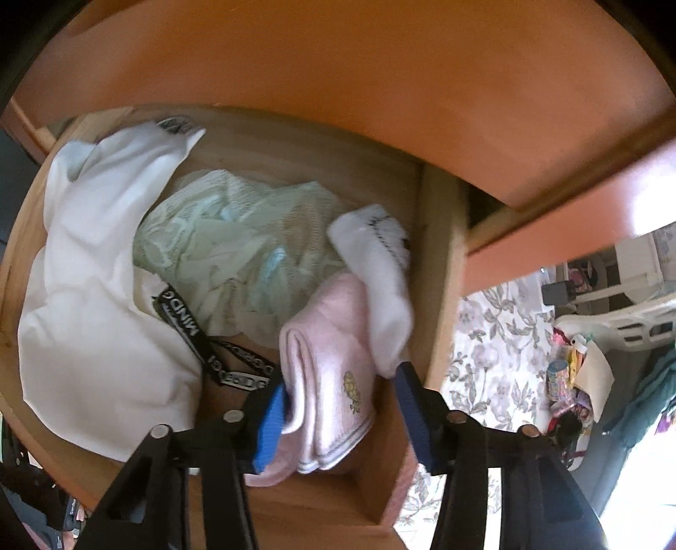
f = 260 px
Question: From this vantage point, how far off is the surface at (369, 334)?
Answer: Around 0.144m.

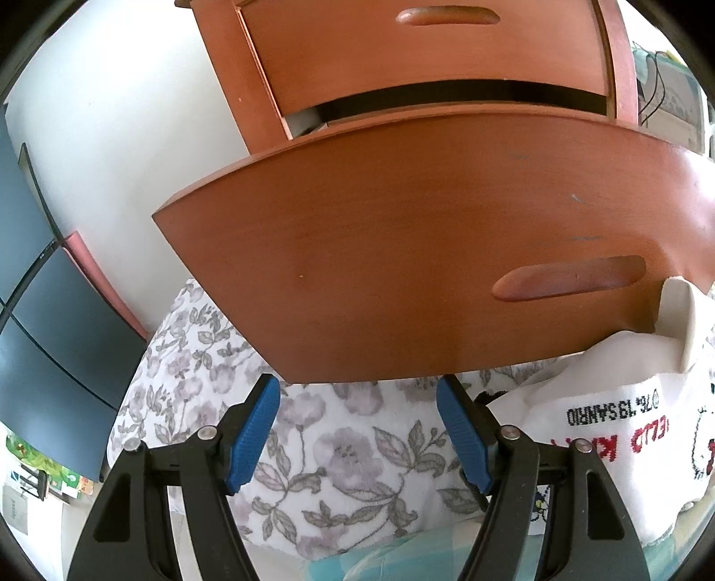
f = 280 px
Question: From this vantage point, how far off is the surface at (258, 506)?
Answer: Around 0.229m.

